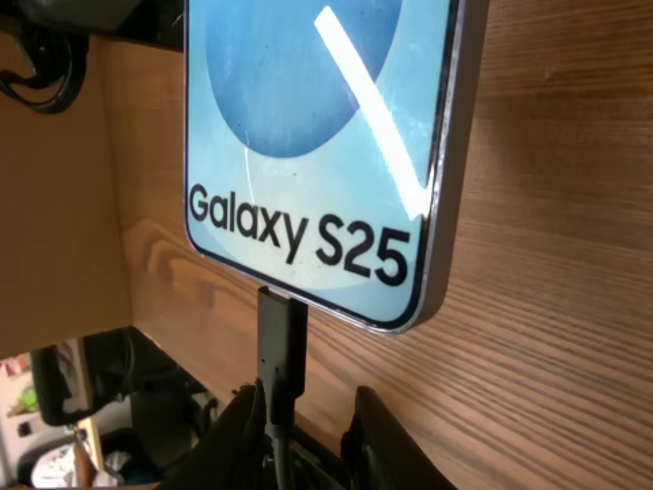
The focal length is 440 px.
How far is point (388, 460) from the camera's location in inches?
2.46

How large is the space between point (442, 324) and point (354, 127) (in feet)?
0.923

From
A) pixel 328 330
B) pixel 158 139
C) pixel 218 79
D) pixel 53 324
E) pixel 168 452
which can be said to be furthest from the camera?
pixel 168 452

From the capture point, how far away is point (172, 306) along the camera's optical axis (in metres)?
0.695

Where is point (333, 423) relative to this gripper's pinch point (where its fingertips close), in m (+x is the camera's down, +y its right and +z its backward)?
(0.146, 0.011, -0.351)

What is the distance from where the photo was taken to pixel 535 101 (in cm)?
25.2

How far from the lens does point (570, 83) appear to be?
23.8 centimetres

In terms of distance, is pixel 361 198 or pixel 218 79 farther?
pixel 218 79

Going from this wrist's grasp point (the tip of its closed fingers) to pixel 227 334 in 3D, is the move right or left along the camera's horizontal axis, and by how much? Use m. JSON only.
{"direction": "left", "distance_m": 0.126}

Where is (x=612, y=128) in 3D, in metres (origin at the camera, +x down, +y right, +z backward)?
(-0.059, 0.146, -0.229)

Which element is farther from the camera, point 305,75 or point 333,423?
point 333,423

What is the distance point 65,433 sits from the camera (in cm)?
227.8

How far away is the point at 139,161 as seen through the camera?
675 mm

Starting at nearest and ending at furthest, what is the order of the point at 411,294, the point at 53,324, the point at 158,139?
the point at 411,294
the point at 158,139
the point at 53,324

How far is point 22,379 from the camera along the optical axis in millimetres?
2102

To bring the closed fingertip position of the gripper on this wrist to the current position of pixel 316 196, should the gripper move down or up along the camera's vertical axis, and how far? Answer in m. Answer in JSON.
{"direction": "up", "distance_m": 0.043}

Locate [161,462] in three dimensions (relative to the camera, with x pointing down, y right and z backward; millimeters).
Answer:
(1239, -944, -2469)

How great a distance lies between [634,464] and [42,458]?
274.3cm

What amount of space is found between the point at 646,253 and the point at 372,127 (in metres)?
0.226

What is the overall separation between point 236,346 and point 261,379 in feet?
1.605

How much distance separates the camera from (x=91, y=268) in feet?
2.576

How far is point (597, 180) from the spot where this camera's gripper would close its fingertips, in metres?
0.217

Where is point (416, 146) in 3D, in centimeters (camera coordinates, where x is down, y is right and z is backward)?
(-1.4, 1.2, -6.1)

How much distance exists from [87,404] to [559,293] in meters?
1.942

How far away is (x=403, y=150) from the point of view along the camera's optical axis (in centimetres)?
6.3

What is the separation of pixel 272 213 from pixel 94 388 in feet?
6.875

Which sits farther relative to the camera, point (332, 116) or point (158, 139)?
point (158, 139)
